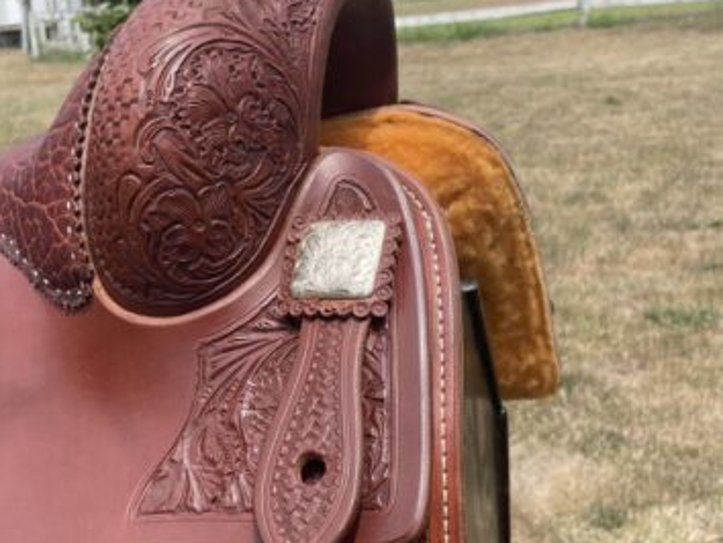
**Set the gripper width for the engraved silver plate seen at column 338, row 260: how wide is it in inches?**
About 1.8 inches

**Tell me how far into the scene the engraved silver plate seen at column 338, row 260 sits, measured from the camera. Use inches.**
About 32.2 inches

